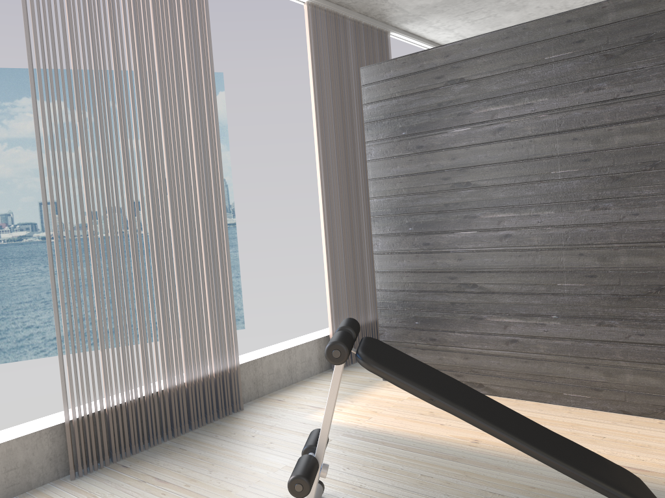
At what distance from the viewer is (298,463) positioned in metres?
2.04

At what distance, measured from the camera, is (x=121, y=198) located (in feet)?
9.77

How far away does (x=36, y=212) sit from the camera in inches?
1152

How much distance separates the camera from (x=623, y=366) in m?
3.02

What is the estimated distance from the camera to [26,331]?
95.8ft

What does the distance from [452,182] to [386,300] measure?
93cm

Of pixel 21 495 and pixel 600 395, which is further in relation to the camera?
pixel 600 395

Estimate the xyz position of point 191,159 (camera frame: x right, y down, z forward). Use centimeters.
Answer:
(-81, -52, 334)

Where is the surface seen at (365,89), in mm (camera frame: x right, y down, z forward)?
(220, -1074, 3863)

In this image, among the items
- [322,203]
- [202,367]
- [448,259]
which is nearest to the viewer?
[202,367]

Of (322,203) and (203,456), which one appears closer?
(203,456)

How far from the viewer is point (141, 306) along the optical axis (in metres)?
3.06

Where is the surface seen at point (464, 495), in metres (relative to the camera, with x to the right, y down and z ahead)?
(0.53, 0.99, 2.32)

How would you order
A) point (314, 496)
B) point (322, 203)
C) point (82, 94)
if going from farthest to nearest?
point (322, 203) → point (82, 94) → point (314, 496)

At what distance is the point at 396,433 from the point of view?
3.01 meters

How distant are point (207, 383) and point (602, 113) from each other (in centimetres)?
264

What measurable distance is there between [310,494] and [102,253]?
5.20 ft

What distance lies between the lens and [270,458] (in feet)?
9.24

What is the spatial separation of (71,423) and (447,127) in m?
2.64

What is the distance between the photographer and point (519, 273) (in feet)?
10.9

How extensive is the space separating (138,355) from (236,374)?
750mm

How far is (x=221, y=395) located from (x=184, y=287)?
716 mm

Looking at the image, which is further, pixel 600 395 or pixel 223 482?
pixel 600 395
